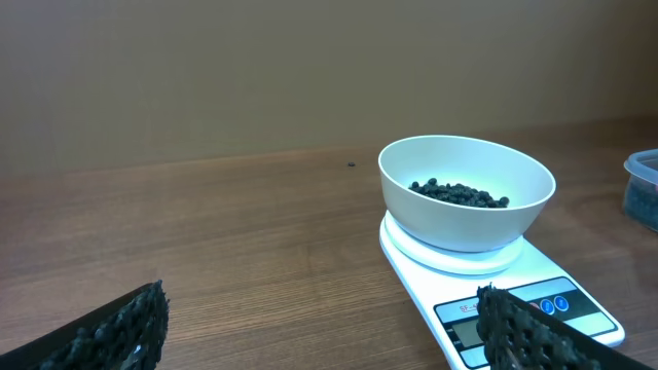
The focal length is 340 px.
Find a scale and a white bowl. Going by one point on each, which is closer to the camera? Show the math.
Scale: pixel (442, 273), depth ≈ 30.8 cm
White bowl: pixel (467, 160), depth ≈ 39.9 cm
Comparison: 30.8 < 39.9
Answer: scale
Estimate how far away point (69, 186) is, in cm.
50.3
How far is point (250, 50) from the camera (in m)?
0.53
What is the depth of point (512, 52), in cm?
63.4
